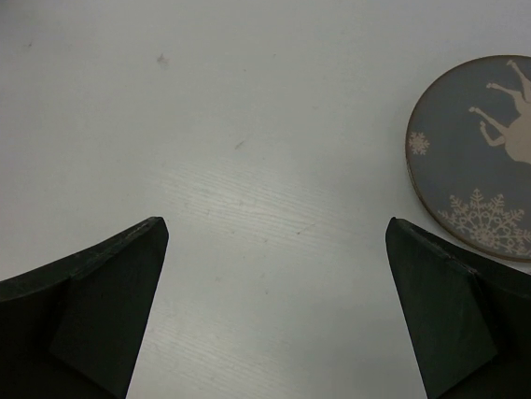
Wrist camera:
the pale reindeer at pixel 529,125 lateral side ... Right
axial distance tip to the pale reindeer at pixel 529,125 ... 0.204 meters
